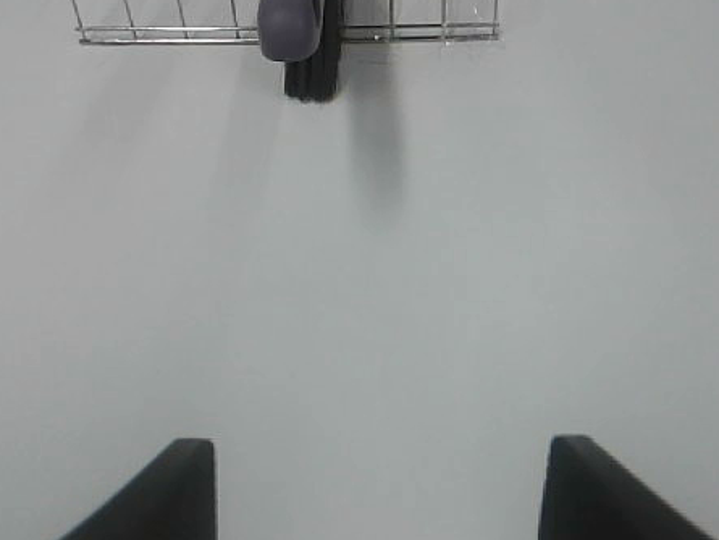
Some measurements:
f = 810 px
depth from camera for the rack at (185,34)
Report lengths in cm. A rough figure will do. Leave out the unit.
59
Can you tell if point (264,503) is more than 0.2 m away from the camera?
Yes.
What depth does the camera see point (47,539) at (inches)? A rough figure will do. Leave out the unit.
14
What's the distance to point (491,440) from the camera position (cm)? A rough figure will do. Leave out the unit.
37
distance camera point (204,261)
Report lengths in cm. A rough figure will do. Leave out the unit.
45
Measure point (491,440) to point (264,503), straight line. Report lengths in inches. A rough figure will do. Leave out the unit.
4
